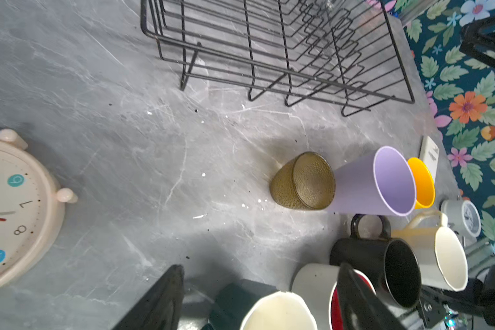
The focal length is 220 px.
Prompt: A speaker who always confuses left and right asks for 'the left one' of the cream round clock and the cup in this picture. Which do they actually want, the cream round clock or the cup?
Response: The cup

Prompt: Suppose the cup and the cream round clock swapped positions. From the camera's view, which side of the cup would the cream round clock sit on, right or left?
Response: Right

